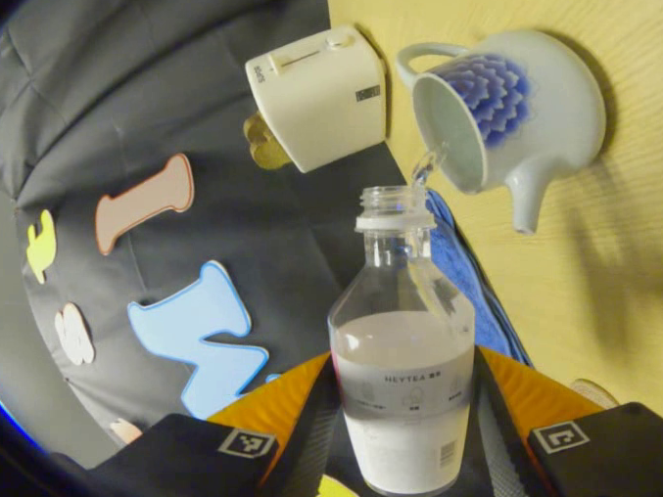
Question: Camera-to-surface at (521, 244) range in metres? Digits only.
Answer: 0.247

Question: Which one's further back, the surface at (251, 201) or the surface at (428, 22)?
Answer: surface at (251, 201)

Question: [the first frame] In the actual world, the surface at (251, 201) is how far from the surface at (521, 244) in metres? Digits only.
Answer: 0.513

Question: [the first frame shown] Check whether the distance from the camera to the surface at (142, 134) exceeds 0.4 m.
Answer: Yes

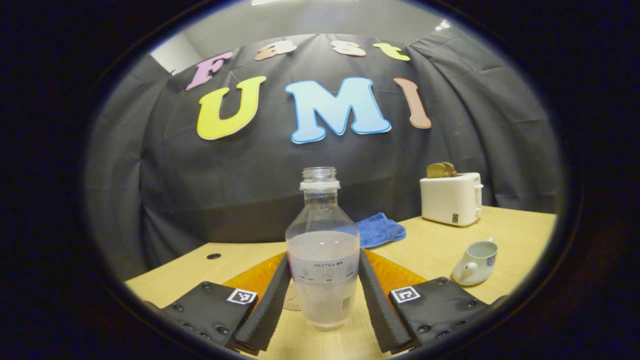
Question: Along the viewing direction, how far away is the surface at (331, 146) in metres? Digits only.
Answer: 0.587

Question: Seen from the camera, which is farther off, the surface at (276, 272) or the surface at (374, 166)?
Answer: surface at (374, 166)

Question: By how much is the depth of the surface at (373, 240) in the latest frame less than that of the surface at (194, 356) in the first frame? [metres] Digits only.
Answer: 0.186

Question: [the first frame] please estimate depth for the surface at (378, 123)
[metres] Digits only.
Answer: 0.453

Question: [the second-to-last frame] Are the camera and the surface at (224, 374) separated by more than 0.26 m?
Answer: Yes

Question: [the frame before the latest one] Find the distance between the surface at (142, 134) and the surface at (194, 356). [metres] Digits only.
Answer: 0.618

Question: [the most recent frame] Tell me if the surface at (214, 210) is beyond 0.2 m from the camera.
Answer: Yes

